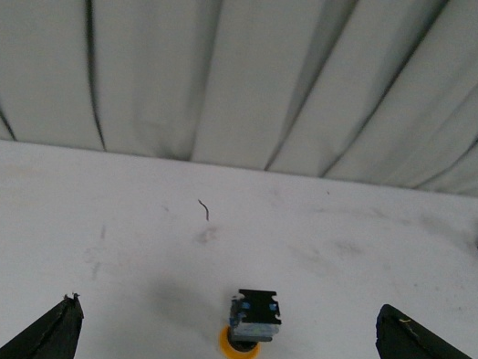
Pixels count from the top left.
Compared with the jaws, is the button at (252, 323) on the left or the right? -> right
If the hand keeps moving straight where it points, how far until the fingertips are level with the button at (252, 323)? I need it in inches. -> 4.9
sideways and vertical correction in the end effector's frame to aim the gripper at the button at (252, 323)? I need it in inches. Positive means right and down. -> 1.5, 5.3
